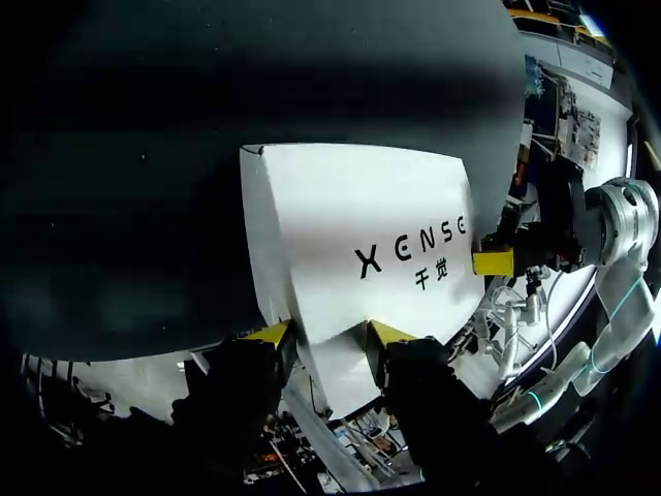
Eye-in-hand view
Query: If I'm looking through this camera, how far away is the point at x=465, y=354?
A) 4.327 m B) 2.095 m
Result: A
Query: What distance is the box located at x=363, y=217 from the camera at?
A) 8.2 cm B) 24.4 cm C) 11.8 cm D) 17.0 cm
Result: C
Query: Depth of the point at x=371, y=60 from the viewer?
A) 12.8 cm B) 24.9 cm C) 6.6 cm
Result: A
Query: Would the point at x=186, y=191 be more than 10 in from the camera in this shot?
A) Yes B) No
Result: B
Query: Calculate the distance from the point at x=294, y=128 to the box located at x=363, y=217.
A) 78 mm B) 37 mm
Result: A
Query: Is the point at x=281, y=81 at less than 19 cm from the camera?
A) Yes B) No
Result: A
